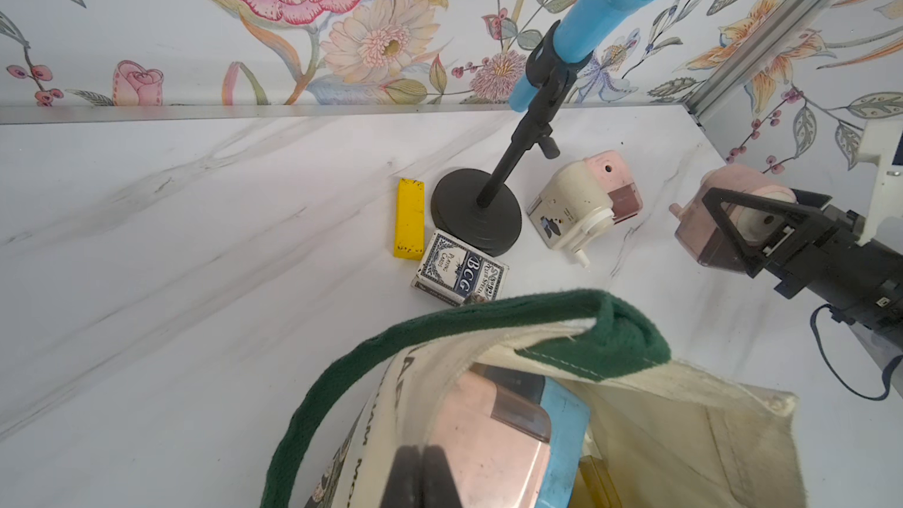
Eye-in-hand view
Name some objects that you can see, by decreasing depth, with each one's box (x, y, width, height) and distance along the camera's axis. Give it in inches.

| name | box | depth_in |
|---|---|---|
| black microphone stand | [430, 21, 161, 235] | 17.8 |
| yellow pack | [393, 179, 32, 81] | 16.2 |
| playing card box | [412, 230, 96, 76] | 15.8 |

